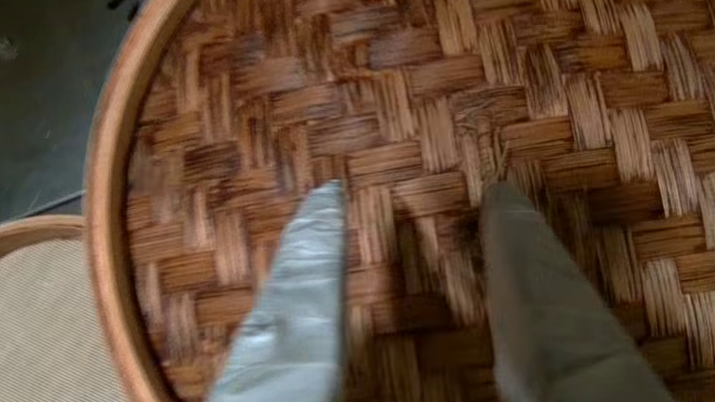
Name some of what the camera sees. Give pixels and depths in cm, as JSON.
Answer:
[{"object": "lid", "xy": [480, 132], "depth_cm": 19.6}]

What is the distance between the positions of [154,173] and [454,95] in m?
0.112

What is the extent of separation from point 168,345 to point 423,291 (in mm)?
92

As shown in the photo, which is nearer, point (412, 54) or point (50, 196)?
point (412, 54)

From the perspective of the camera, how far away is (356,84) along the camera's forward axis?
205mm

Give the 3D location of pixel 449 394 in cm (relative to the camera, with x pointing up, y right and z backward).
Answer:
(-6.2, 3.0, -18.3)

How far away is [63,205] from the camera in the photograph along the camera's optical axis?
46.3cm

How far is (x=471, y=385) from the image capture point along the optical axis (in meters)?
0.182

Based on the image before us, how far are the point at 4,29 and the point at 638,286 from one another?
0.520 m

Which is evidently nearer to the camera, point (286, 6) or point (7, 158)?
point (286, 6)

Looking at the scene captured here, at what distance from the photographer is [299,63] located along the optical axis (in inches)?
8.26

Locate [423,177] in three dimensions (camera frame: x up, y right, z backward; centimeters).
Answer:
(0.8, 2.2, -19.5)

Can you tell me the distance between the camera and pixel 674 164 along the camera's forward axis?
0.620 ft

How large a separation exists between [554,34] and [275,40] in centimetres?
10.1

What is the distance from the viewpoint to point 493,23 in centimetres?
20.3

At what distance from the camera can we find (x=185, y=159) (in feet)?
0.689

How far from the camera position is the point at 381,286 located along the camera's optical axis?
190 millimetres
